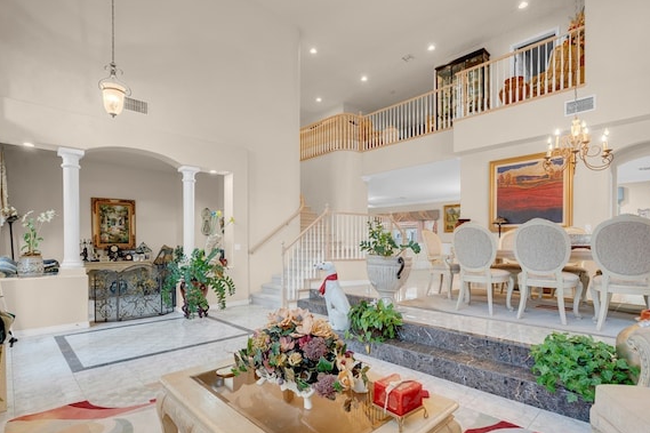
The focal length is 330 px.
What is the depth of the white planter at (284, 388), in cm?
156.6
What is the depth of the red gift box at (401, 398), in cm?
147.8
